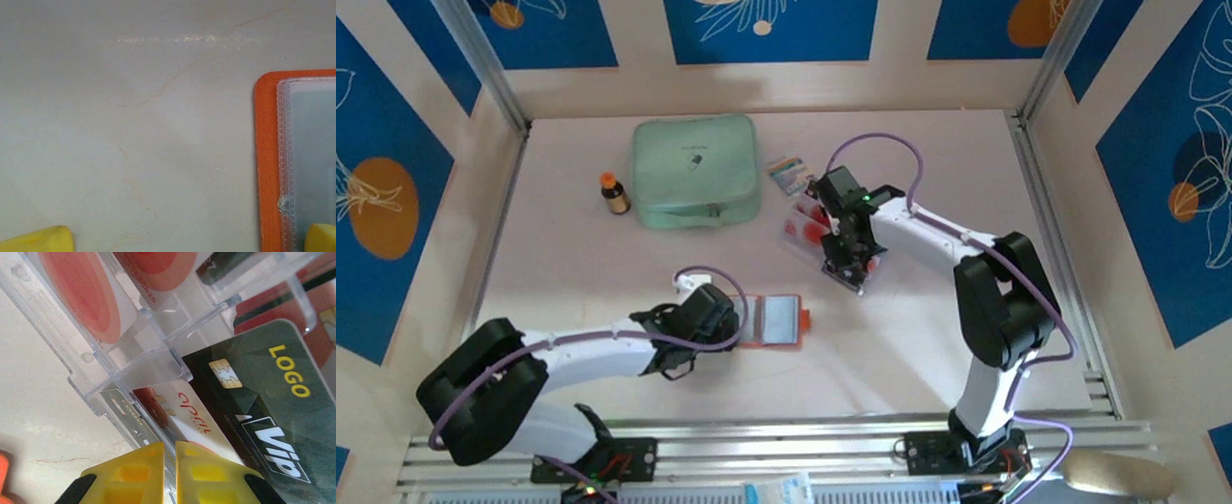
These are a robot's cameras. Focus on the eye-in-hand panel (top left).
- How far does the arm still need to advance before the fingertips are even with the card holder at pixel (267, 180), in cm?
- 1.6 centimeters
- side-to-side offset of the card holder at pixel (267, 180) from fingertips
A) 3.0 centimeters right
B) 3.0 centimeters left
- A) 3.0 centimeters right
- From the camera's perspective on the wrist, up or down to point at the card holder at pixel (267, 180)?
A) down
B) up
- B) up
